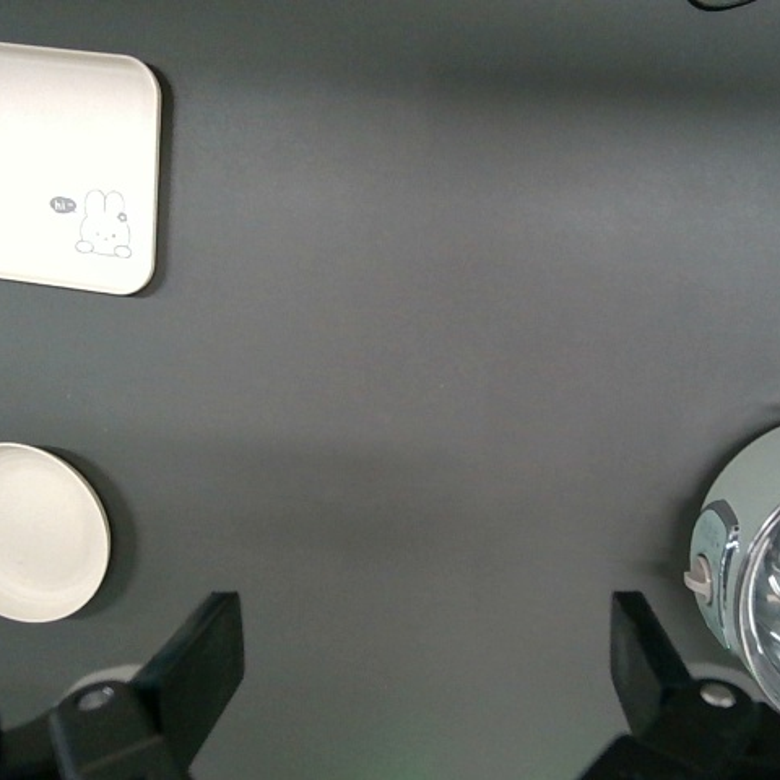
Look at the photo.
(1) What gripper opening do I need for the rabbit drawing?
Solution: 4.5 cm
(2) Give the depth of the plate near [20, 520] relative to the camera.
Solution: 68.1 cm
